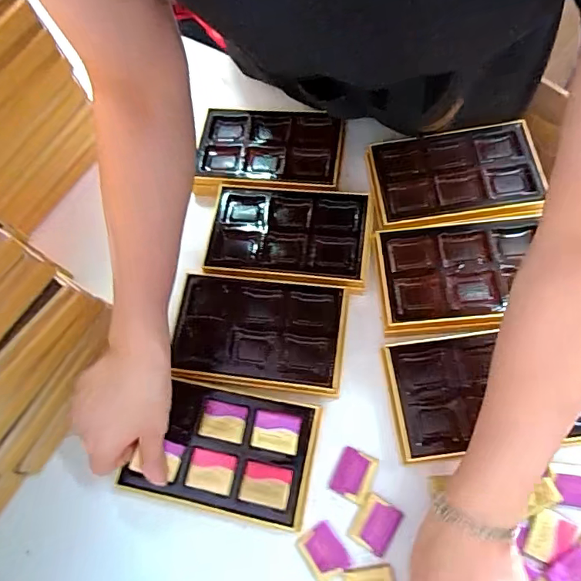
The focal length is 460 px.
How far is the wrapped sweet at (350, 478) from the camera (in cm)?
40.8
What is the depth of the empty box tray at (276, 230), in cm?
48.2
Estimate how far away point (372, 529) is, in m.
0.389
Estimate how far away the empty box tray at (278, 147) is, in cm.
52.0
